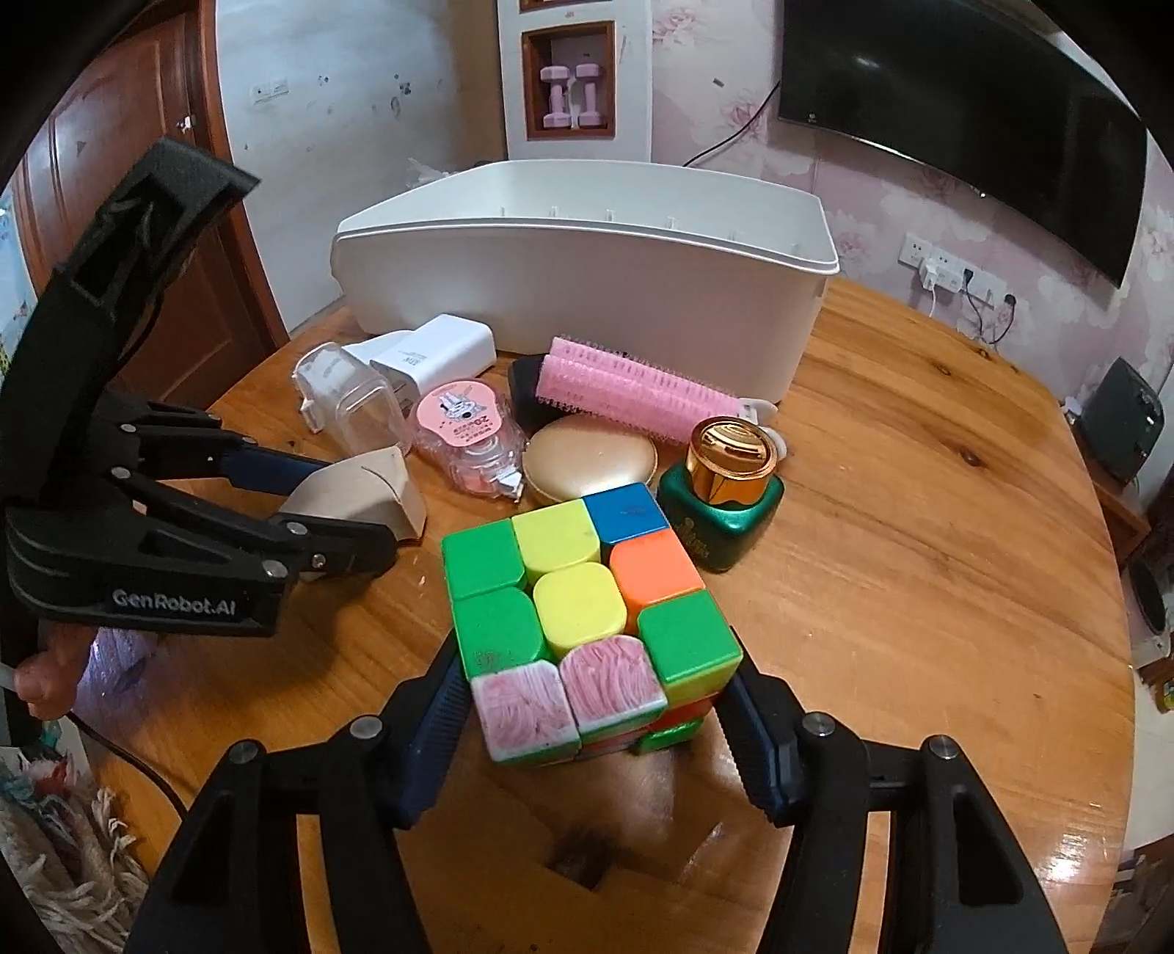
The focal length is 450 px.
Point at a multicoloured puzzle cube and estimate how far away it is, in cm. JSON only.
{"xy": [593, 637], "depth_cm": 9.0}
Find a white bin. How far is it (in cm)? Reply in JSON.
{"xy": [698, 273], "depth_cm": 16.7}
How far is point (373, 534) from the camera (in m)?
0.15
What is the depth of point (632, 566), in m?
0.10
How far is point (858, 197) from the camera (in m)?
0.81
